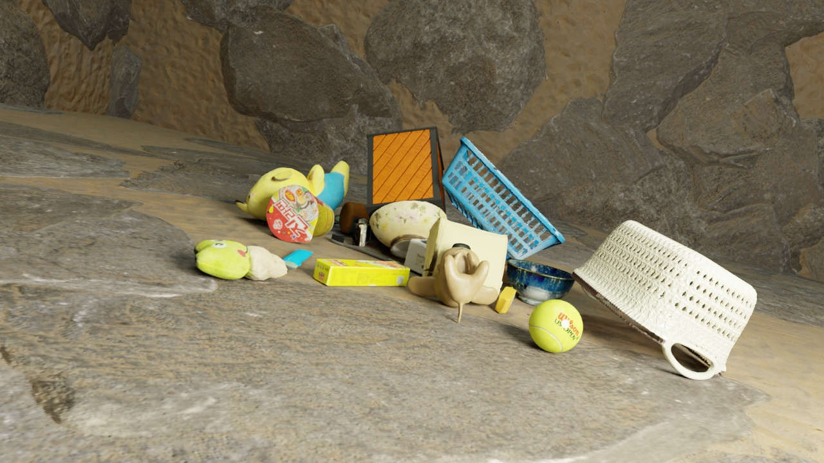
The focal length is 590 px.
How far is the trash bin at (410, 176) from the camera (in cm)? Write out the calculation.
Edge pixels: (371, 134), (371, 216)
Real span parallel to the image plane: about 16.3 cm
Span in the image = 216 - 134 = 82 px
Distance = focal length * real span / span in the image = 590 * 16.3 / 82 = 117.3 cm
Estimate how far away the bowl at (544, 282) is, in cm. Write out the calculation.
Edge pixels: (506, 269), (573, 285)
Real span parallel to the image plane: about 11.3 cm
Span in the image = sqrt((573 - 506)^2 + (285 - 269)^2) = 69 px
Distance = focal length * real span / span in the image = 590 * 11.3 / 69 = 96.6 cm
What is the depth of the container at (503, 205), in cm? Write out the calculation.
Edge pixels: (460, 139), (563, 242)
Real span parallel to the image plane: about 29.4 cm
Span in the image = sqrt((563 - 460)^2 + (242 - 139)^2) = 146 px
Distance = focal length * real span / span in the image = 590 * 29.4 / 146 = 118.8 cm
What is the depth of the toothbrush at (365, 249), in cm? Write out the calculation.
Edge pixels: (331, 236), (395, 259)
Real span parallel to the image plane: about 12.4 cm
Span in the image = sqrt((395 - 331)^2 + (259 - 236)^2) = 68 px
Distance = focal length * real span / span in the image = 590 * 12.4 / 68 = 107.6 cm
